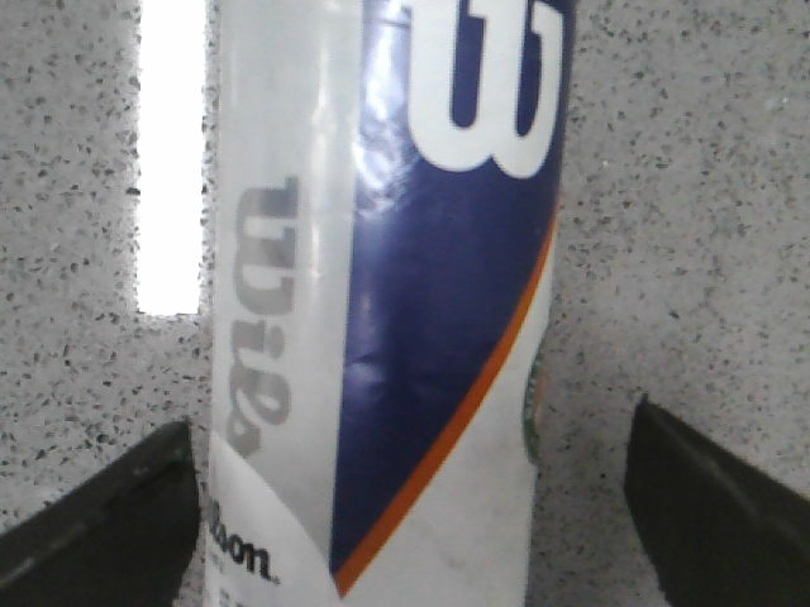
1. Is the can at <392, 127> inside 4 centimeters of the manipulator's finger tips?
no
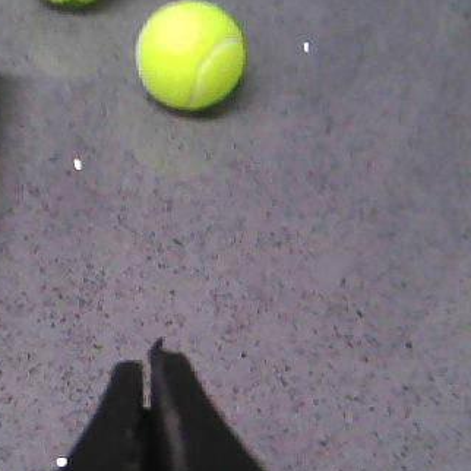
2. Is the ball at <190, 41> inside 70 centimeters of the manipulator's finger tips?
yes
